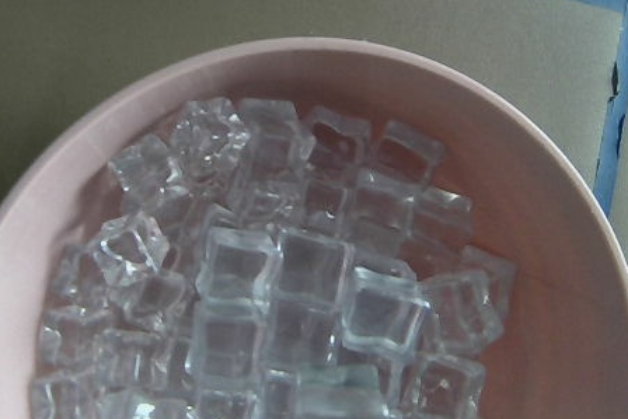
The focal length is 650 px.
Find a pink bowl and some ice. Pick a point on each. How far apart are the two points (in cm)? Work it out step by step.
Pink bowl: at (564, 397), depth ≈ 22.0 cm
Ice: at (383, 311), depth ≈ 22.1 cm
Gap across the image ≈ 6.8 cm
Depth gap = 22.1 - 22.0 = 0.1 cm
Total distance = √(gap across the image² + depth gap²) = √(6.8² + 0.1²) = 6.8 cm
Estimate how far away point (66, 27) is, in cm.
26.7
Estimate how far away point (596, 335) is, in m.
0.210
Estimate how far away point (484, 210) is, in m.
0.238
